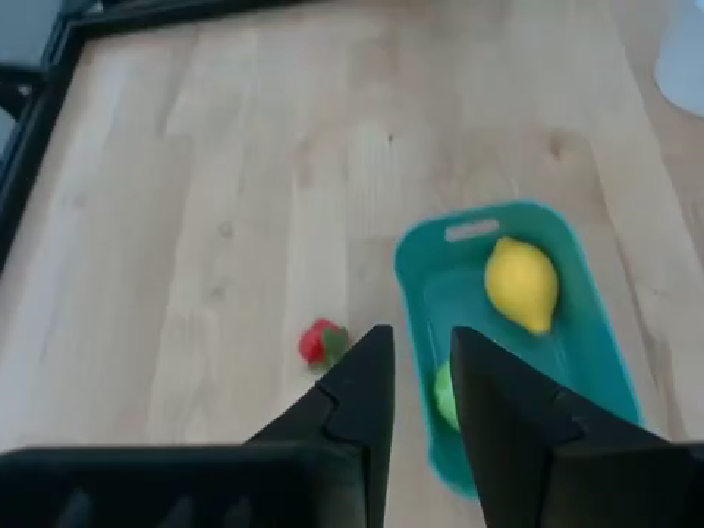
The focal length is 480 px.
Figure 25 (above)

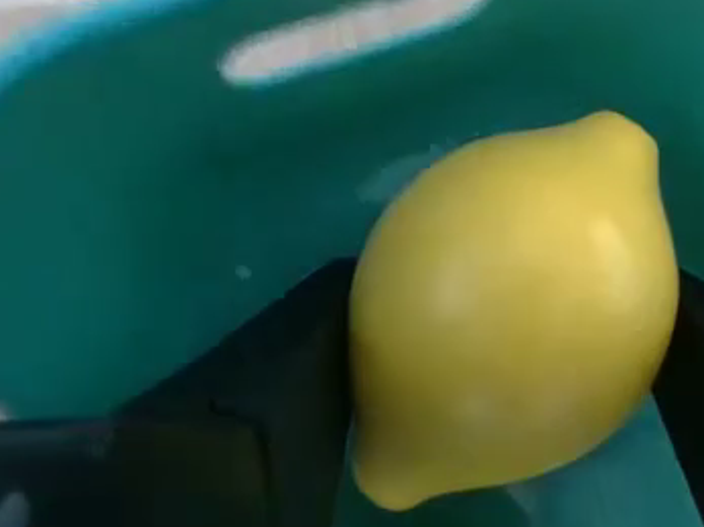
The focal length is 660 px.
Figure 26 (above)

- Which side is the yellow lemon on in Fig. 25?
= right
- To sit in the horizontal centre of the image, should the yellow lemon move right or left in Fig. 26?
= left
